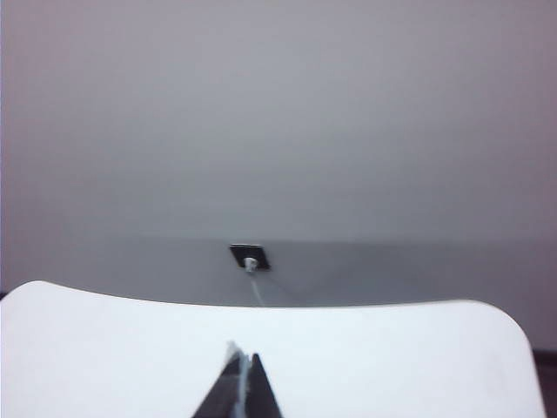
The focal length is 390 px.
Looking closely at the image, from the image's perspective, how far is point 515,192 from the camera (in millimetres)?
676

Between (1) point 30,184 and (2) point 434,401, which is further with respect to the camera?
(1) point 30,184

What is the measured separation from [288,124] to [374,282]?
1.447 ft

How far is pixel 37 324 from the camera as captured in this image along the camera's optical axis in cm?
56.9

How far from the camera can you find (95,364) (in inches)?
19.51

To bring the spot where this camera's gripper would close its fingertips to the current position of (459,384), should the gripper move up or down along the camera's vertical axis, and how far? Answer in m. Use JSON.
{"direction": "down", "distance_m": 0.129}

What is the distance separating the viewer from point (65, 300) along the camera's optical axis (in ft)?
1.95

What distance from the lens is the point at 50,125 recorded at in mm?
869

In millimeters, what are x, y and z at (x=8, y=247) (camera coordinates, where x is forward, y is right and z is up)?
(1281, -888, -129)

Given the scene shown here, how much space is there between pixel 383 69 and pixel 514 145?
241 mm

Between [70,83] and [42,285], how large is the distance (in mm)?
395

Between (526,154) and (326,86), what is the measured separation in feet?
1.09

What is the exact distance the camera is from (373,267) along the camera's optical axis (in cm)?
89.4

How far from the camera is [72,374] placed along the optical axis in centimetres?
49.2

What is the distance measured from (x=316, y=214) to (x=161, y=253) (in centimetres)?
48.6

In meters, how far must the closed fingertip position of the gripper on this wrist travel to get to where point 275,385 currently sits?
0.36

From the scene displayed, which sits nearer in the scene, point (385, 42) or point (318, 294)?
point (385, 42)

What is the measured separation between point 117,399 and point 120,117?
0.55 m

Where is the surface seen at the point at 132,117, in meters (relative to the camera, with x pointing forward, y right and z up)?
(0.791, -0.300, 0.180)

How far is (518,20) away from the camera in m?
0.51

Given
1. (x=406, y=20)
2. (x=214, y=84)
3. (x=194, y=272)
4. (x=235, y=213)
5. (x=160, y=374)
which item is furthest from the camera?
(x=194, y=272)

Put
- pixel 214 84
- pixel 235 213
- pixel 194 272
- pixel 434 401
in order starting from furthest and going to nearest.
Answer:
pixel 194 272 > pixel 235 213 > pixel 214 84 > pixel 434 401

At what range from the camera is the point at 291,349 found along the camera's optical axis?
446 mm

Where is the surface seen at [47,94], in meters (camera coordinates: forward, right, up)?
(0.812, -0.482, 0.231)

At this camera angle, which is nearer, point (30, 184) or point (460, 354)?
point (460, 354)

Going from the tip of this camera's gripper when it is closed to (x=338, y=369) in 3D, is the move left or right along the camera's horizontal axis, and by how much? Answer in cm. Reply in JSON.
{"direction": "right", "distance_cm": 6.6}

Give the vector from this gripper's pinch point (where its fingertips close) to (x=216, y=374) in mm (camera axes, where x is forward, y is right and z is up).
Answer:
(350, -66, -150)
